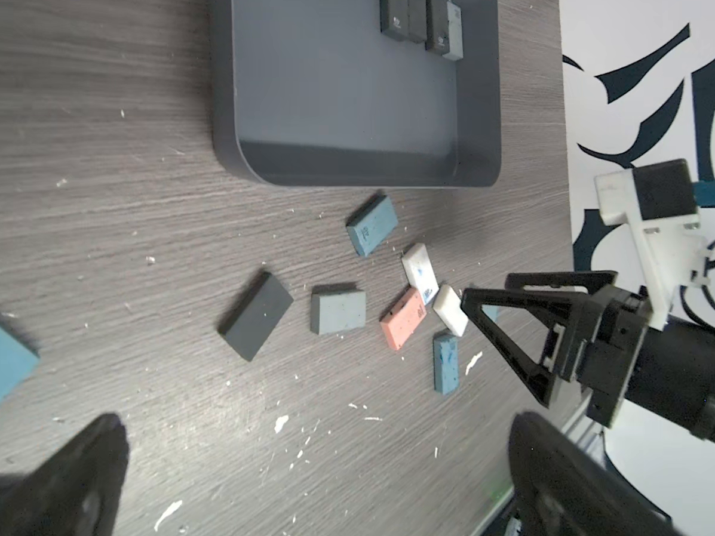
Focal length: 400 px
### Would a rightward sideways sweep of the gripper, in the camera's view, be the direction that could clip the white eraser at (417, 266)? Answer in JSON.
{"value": "yes"}

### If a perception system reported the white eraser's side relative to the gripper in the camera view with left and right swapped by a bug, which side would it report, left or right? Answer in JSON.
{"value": "left"}

